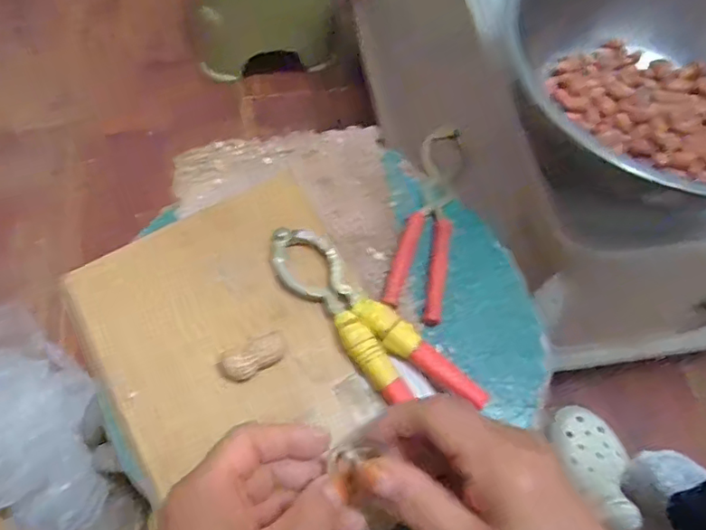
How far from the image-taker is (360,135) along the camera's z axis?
0.43m

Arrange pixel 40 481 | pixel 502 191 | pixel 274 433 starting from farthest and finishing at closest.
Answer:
pixel 502 191 → pixel 40 481 → pixel 274 433

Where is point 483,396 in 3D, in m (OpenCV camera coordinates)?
(0.074, 0.076, 0.330)

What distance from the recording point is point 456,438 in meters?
0.25

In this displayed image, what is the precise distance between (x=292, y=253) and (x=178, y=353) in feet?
0.31

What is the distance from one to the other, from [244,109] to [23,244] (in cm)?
42.5

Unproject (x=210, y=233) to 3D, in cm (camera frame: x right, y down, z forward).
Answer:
(-9.4, -2.0, 36.3)

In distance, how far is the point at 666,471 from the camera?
1.506 feet

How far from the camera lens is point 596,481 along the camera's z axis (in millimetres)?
704

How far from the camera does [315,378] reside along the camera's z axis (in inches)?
13.21

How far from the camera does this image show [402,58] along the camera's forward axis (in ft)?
3.01

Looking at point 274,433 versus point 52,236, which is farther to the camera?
point 52,236

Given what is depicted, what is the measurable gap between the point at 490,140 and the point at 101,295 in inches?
24.66

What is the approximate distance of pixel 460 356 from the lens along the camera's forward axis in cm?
36.3

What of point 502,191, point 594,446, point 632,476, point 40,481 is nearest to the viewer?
point 632,476

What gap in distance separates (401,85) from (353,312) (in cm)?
66.1

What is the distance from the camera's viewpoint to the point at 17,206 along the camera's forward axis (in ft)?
2.84

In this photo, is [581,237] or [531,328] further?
[581,237]

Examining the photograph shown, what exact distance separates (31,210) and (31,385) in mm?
381

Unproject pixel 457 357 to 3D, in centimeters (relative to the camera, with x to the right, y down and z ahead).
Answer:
(6.6, 5.9, 36.3)

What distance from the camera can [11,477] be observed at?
0.55 meters

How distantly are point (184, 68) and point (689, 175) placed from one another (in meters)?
0.93

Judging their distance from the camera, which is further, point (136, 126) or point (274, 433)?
point (136, 126)
